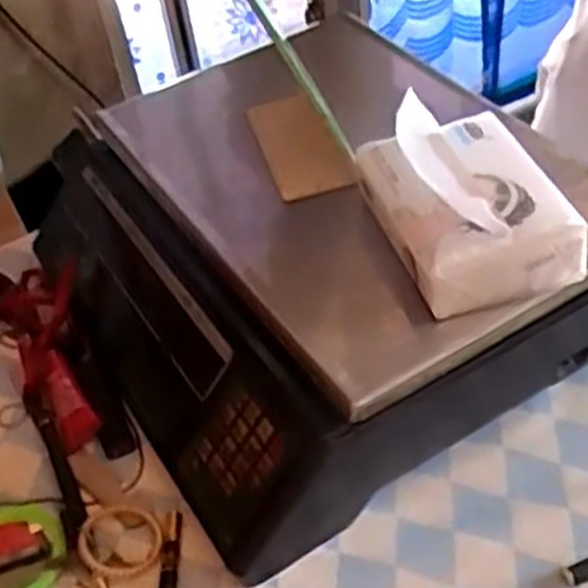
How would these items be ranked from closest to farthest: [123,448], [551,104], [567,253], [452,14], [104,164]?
[567,253]
[123,448]
[104,164]
[551,104]
[452,14]

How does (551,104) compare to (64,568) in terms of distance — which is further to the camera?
(551,104)

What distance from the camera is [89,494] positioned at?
55.7 centimetres

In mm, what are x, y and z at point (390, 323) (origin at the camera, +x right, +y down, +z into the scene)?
(60, 18, 551)

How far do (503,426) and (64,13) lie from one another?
1101 millimetres

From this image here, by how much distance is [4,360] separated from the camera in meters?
0.652

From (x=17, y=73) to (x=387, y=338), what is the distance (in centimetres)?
110.1

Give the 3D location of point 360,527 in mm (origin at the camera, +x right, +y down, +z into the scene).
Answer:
(38, 134, 512)

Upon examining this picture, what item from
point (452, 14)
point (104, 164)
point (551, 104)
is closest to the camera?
point (104, 164)

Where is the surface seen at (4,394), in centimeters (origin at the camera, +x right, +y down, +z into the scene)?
(-20.5, 7.1, 62.6)

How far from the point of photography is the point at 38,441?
596 millimetres

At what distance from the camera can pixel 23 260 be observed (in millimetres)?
733

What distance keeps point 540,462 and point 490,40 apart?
1836mm

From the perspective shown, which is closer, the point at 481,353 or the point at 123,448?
the point at 481,353

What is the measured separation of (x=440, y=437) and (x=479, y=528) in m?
0.056

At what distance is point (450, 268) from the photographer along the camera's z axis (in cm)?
45.7

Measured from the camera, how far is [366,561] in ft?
1.630

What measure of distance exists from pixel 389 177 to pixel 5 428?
31.4 cm

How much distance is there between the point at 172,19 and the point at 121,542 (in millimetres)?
1485

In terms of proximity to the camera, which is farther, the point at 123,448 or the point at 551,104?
the point at 551,104

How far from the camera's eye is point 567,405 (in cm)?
55.7

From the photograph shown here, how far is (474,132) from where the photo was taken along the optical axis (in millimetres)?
527

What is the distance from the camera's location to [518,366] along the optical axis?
50.8cm
